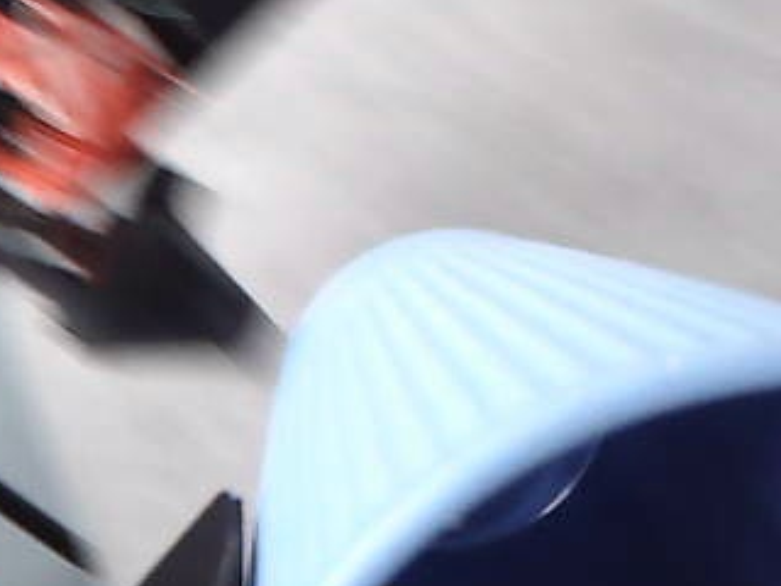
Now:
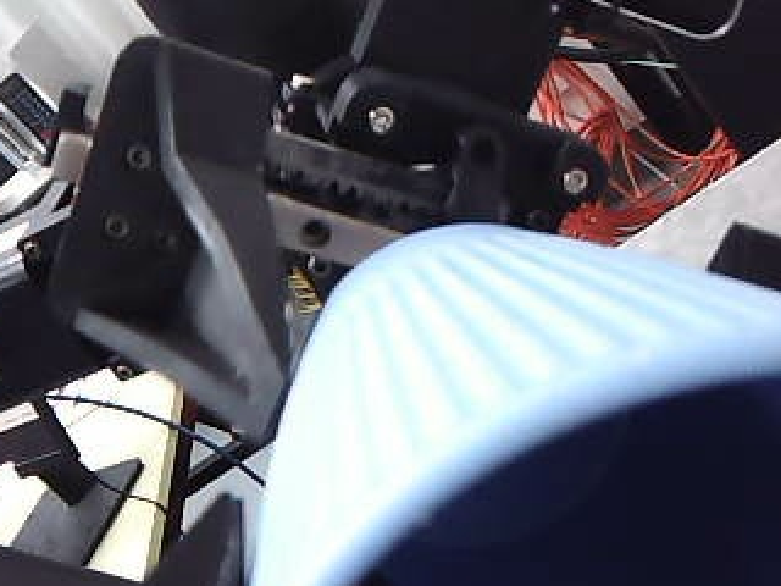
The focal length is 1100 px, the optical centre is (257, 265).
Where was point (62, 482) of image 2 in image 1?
out of view
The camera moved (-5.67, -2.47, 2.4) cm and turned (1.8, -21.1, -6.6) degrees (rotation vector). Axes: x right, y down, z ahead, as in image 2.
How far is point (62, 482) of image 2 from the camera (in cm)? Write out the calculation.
Same point in image 1: out of view, so can't triangulate
Depth ≈ 107.7 cm
